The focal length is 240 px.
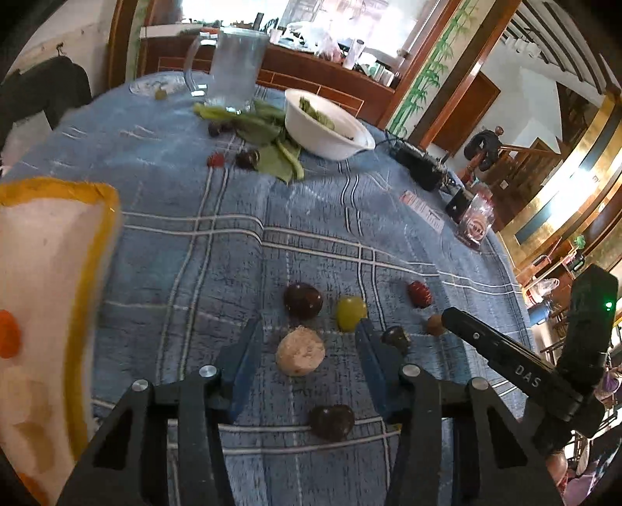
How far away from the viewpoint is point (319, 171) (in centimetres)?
28.6

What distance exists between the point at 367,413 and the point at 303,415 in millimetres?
49

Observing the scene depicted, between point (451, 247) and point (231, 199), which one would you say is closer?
point (231, 199)

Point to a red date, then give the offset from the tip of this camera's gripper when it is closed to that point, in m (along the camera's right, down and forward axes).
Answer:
(420,294), offset (0.109, -0.004, 0.084)

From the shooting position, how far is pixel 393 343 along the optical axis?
0.554 feet

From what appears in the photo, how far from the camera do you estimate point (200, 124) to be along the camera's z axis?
0.274 m

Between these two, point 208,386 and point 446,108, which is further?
point 446,108

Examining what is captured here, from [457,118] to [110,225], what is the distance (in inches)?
196.54

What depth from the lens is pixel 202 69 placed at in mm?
679

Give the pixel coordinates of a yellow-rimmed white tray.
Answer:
(51, 295)

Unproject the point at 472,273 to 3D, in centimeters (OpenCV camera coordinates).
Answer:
(24.6, 1.6, 30.2)

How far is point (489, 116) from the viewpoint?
2992mm

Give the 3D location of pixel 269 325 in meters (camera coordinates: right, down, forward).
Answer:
(-0.027, 0.044, 0.159)

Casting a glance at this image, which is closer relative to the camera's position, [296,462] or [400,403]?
[400,403]

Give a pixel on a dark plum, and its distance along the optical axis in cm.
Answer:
(302, 301), 16.0 cm

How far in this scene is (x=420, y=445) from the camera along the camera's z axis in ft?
0.138

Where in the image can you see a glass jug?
[233,65]

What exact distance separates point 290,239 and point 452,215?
333 millimetres

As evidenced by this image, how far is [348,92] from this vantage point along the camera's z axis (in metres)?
0.806

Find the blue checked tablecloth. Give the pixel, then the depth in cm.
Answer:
(194, 272), 15.2 cm

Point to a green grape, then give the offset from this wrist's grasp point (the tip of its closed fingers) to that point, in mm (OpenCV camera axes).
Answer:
[351, 313], offset (31, 2, 40)

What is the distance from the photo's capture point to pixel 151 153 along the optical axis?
8.07 inches

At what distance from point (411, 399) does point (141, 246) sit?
194 millimetres
